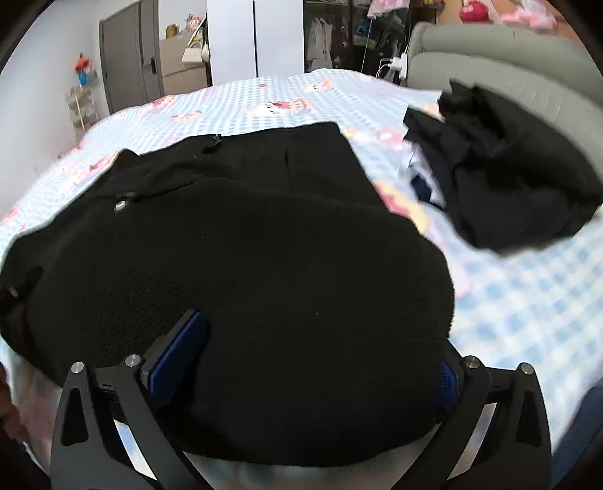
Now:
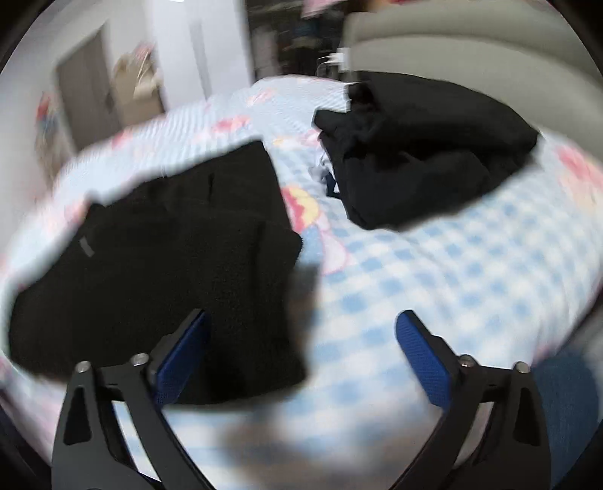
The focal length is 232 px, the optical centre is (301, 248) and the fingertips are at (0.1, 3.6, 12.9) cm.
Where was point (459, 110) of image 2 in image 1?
[559, 149]
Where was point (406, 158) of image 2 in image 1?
[519, 183]
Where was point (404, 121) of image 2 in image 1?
[529, 148]
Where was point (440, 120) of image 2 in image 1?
[553, 155]
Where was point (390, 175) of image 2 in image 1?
[502, 197]
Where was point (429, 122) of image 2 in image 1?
[546, 154]
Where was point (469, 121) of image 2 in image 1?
[568, 162]
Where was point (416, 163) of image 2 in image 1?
[526, 190]
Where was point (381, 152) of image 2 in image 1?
[495, 171]
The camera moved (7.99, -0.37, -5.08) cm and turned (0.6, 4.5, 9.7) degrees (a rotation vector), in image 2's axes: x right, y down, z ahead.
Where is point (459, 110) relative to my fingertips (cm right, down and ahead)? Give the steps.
In image 1: (559, 149)
Lens distortion: too large to triangulate
Depth: about 18.0 cm
Right of the camera: about 17.7 cm
Down from the camera: about -15.5 cm
From the fingertips = (right, down, depth) - fingertips = (17.7, -15.5, 18.0) - (0.1, 3.6, 12.9) = (17.6, -19.1, 5.1) cm
Would the fingertips close on that exact spot? no
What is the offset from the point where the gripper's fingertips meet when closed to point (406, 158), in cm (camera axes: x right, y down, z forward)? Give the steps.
In image 1: (519, 183)
Lens distortion: too large to triangulate
Depth: about 20.2 cm
Right of the camera: about 10.4 cm
Down from the camera: about -9.0 cm
From the fingertips = (right, down, depth) - fingertips = (10.4, -9.0, 20.2) - (0.1, 3.6, 12.9) = (10.3, -12.6, 7.3) cm
Would the fingertips close on that exact spot? no
